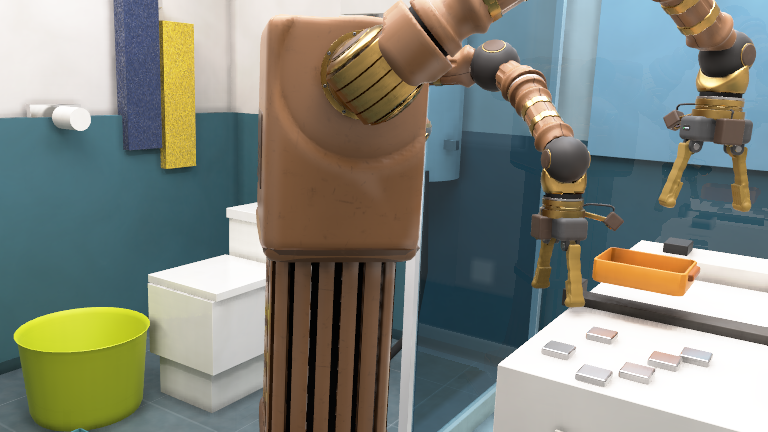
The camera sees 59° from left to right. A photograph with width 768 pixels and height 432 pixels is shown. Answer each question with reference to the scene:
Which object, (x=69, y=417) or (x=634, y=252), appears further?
(x=69, y=417)

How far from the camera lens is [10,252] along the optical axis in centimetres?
265.0

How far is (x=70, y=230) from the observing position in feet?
9.353

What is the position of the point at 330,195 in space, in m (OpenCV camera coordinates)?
(-0.077, -0.030, 0.983)

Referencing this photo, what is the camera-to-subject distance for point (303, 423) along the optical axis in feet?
3.580

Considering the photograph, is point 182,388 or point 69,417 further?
point 182,388

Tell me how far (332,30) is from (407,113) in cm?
15.8

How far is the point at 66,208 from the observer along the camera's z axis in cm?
282.2

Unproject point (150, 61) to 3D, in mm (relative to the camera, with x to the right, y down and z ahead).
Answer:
(-1036, -686, 3019)

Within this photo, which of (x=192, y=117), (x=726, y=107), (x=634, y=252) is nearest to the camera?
(x=726, y=107)

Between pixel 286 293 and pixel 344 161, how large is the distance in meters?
0.230

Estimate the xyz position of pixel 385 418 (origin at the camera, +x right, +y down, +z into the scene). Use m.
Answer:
(0.003, 0.341, 1.145)

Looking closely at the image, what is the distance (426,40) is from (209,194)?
281.8 cm

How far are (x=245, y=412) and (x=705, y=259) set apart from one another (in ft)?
5.719

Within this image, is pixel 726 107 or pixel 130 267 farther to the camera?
pixel 130 267

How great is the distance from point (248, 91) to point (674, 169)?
280.3 centimetres

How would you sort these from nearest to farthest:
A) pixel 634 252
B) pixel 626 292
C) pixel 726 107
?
pixel 726 107 < pixel 634 252 < pixel 626 292

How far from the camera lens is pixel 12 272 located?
2.668 meters

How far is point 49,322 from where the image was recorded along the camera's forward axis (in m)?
2.509

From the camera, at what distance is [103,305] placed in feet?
9.963

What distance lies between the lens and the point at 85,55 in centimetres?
285.3

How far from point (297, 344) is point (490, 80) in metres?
0.588

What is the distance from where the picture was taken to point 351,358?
1.085 m
